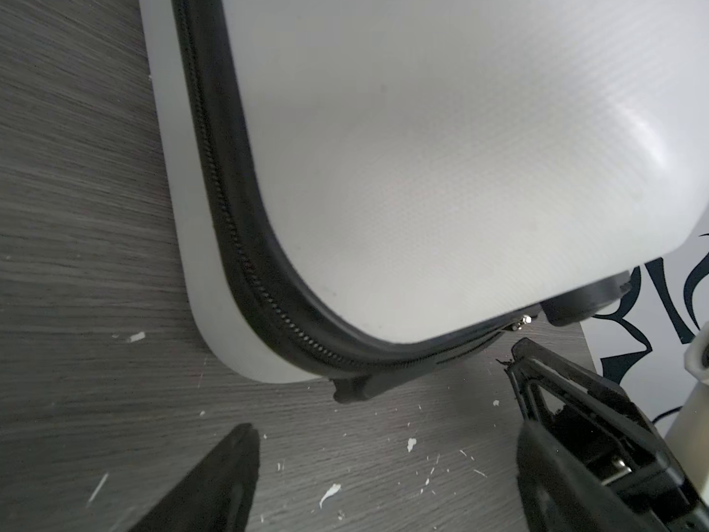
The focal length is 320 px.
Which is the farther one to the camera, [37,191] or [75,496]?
[37,191]

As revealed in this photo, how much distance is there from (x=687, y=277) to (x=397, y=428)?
25.37 inches

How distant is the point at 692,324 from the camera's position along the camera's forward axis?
1.701ft

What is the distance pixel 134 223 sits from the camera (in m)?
0.182

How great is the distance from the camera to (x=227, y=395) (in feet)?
0.593

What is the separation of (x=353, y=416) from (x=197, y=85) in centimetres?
20.0

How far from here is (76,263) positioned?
16.1 centimetres

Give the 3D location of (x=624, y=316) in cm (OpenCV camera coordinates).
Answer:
(53.9, 9.4, 59.6)

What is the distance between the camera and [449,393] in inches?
11.59

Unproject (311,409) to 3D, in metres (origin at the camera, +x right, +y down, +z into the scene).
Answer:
(-0.026, 0.084, 0.207)

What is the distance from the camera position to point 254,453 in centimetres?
10.0

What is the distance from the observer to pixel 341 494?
200 millimetres

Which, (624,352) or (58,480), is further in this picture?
(624,352)

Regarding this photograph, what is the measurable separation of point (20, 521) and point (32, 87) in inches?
7.12

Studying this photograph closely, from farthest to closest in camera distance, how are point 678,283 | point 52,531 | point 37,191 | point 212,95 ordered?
point 678,283 → point 37,191 → point 52,531 → point 212,95

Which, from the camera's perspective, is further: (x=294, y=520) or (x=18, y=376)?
(x=294, y=520)

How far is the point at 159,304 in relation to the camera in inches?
6.93

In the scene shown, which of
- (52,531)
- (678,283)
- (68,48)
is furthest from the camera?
(678,283)

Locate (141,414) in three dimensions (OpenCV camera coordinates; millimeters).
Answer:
(-96, 63, 156)

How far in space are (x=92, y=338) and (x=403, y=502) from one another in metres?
0.208

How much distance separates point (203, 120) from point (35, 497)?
14.5cm

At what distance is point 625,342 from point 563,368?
1.839 ft

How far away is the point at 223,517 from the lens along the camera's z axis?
0.289 ft
